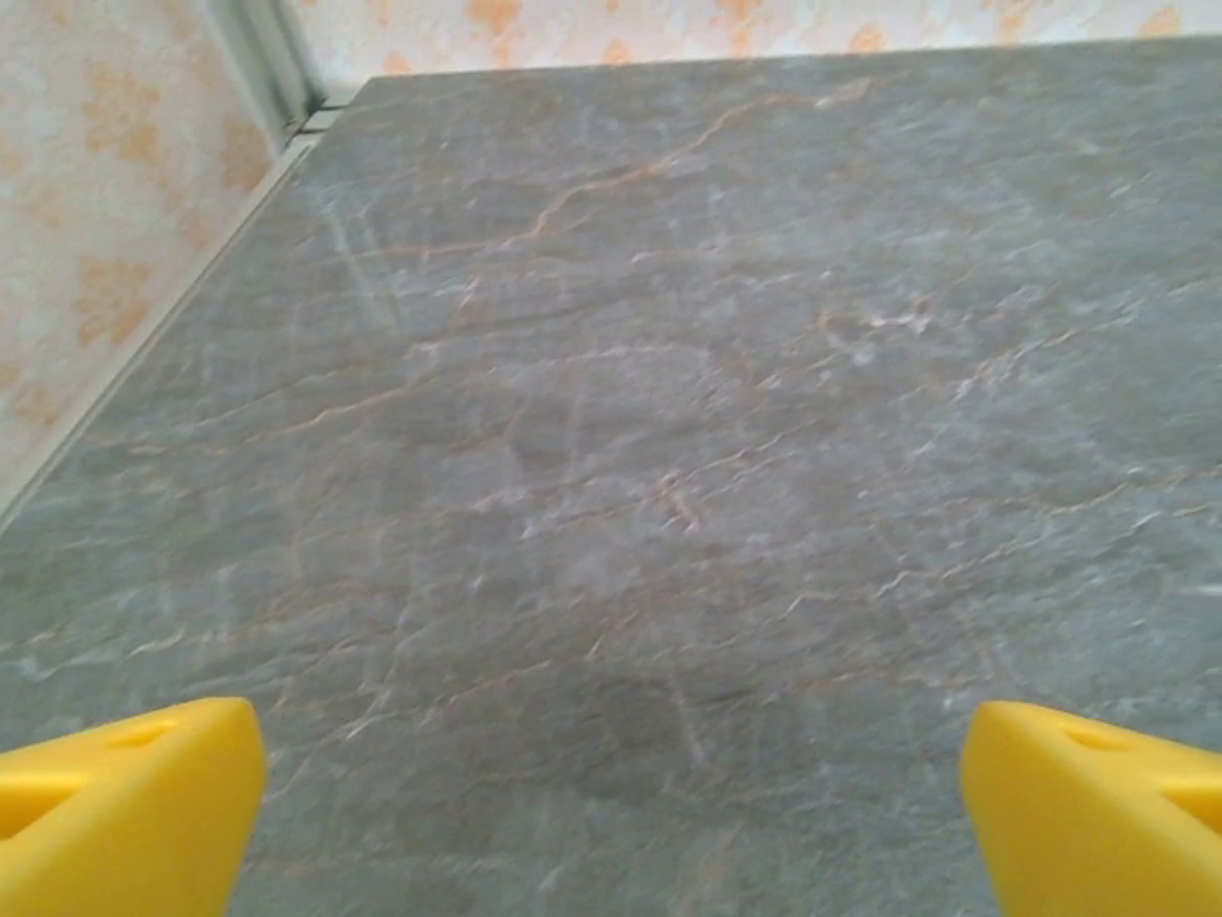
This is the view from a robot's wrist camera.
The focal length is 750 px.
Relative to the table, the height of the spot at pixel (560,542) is 0.0 cm.
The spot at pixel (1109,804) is 10.1 cm above the table.
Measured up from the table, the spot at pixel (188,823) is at 9.9 cm.
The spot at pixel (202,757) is 10.1 cm above the table.
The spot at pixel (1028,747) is 9.2 cm above the table.
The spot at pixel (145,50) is 5.0 cm above the table.
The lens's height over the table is 18.1 cm.
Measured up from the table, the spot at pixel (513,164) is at 0.0 cm.
